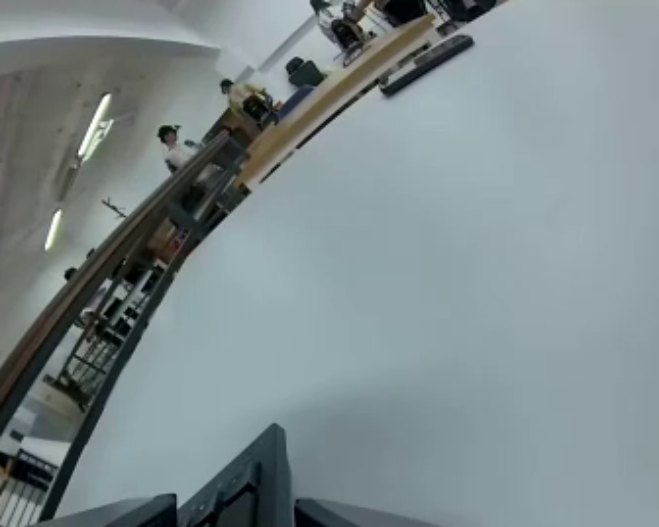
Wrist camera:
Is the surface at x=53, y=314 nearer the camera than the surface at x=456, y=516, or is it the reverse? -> surface at x=456, y=516
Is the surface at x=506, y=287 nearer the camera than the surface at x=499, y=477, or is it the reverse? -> surface at x=499, y=477
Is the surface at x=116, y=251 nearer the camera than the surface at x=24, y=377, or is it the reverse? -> surface at x=24, y=377
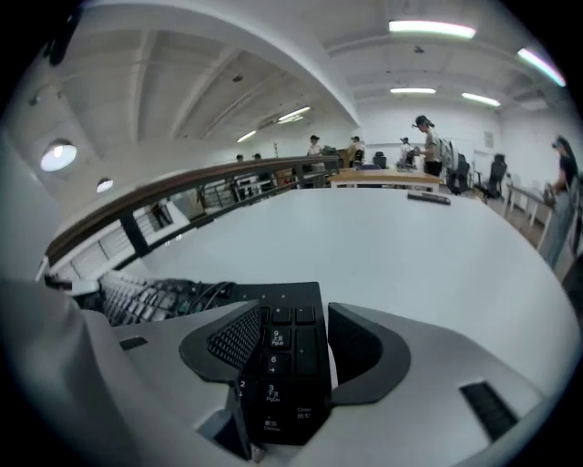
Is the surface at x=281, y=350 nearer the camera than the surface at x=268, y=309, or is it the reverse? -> surface at x=281, y=350
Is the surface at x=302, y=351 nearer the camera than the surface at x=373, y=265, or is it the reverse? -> surface at x=302, y=351
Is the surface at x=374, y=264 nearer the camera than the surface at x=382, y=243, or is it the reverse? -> surface at x=374, y=264
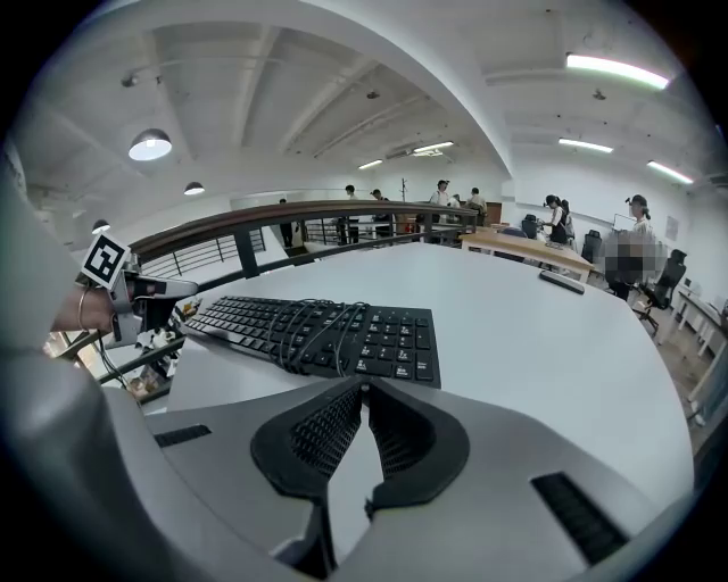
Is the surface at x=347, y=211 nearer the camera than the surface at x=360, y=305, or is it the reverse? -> surface at x=360, y=305
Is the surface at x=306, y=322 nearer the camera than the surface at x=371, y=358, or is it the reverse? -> surface at x=371, y=358
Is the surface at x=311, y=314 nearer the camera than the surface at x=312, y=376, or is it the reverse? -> surface at x=312, y=376
